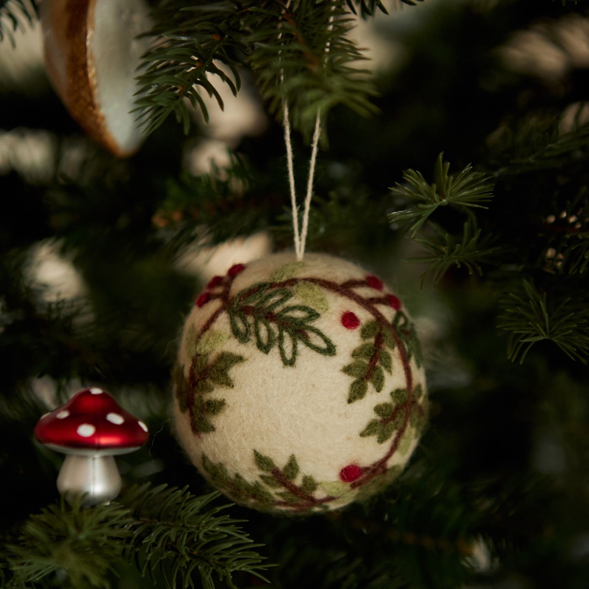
In this image, the depth of the white hanging string is roughly 22.2cm.
The estimated depth of the red mushroom ornament at [91, 442] from the camera is 21.7cm.
In camera coordinates, the silver mushroom stem has a depth of 22.8cm.
The depth of the spot at [273, 486] is 22.4cm.
The depth of the felt ball ornament at [299, 384] is 21.6cm.
Measured from the camera, the spot at [104, 443] is 21.8cm away.
